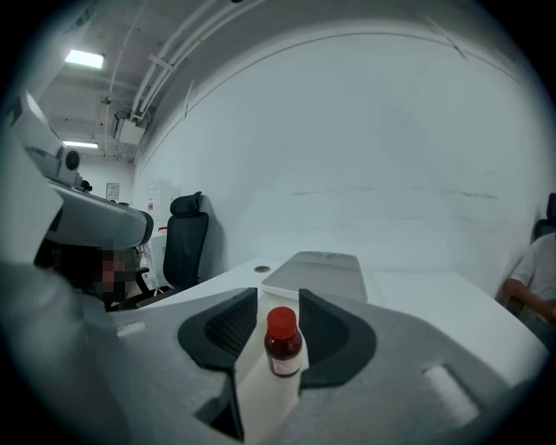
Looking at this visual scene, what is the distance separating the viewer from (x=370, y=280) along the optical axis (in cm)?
37.2

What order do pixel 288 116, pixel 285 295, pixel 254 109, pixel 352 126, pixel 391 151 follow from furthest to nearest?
pixel 254 109, pixel 288 116, pixel 352 126, pixel 391 151, pixel 285 295

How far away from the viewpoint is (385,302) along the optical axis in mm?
257

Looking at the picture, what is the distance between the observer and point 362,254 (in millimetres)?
453

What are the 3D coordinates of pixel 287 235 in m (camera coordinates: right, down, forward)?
(0.031, 0.063, 0.588)

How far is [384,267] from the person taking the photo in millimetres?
415

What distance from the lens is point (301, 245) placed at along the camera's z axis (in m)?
0.56

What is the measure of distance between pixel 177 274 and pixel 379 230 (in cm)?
116.5

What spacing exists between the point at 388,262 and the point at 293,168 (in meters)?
0.55

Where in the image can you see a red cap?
[281, 321]

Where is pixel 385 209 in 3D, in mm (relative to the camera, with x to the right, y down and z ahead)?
(386, -48, 406)

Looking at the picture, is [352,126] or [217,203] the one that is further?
[217,203]

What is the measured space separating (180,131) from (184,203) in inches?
37.35

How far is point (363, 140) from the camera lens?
1.358 feet

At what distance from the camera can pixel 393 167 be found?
37.6 cm

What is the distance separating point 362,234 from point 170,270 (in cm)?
119.0

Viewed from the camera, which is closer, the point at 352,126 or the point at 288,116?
the point at 352,126

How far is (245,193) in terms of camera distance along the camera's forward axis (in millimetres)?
669
